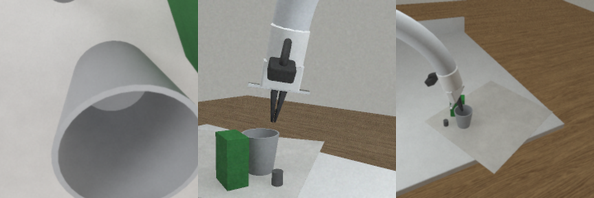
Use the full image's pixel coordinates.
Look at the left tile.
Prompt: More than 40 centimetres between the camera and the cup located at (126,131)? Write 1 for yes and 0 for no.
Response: 0

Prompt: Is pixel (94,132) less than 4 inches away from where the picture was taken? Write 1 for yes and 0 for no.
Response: 0

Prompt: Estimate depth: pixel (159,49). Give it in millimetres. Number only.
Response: 219

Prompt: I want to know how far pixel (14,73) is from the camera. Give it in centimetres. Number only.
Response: 21.9

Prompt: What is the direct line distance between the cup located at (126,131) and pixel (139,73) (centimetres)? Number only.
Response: 7.2

